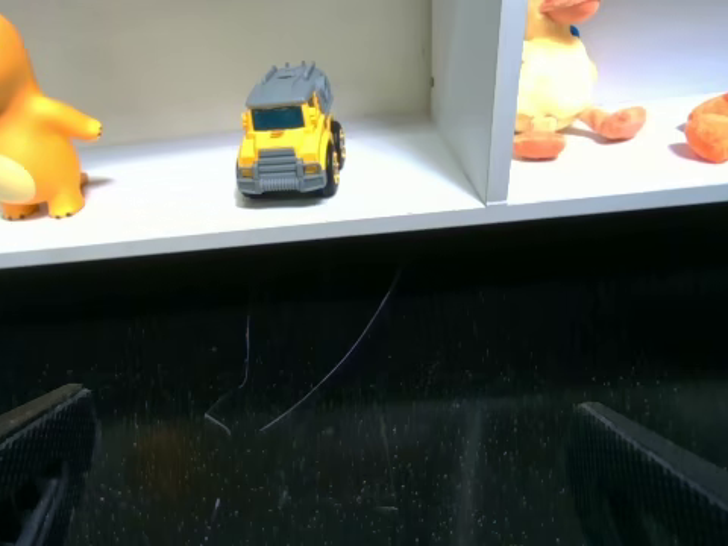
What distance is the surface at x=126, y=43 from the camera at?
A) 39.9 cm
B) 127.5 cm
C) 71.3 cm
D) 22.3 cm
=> A
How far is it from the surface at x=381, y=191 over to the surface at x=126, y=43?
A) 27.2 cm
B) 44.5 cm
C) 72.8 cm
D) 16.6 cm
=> A
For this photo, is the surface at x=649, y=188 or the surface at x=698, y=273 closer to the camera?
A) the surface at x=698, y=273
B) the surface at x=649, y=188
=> B
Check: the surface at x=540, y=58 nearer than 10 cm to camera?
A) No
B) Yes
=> A
